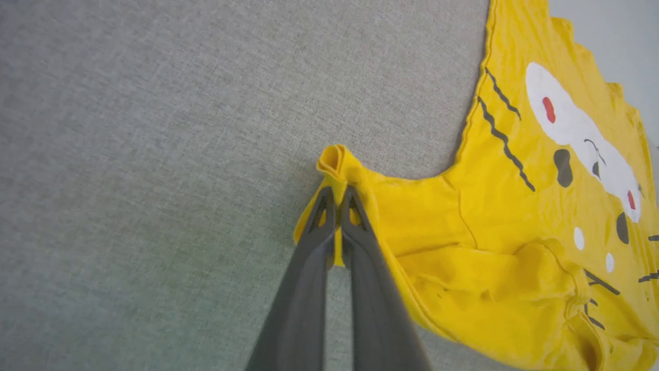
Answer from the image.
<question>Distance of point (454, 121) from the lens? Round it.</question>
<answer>17 cm</answer>
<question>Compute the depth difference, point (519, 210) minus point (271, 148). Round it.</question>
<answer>5 cm</answer>
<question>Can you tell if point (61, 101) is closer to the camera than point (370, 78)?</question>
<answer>Yes</answer>
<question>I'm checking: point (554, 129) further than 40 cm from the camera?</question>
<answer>No</answer>
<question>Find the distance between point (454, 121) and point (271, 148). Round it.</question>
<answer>12 cm</answer>
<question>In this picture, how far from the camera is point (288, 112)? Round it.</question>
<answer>13 cm</answer>
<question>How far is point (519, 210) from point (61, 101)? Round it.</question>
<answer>26 cm</answer>
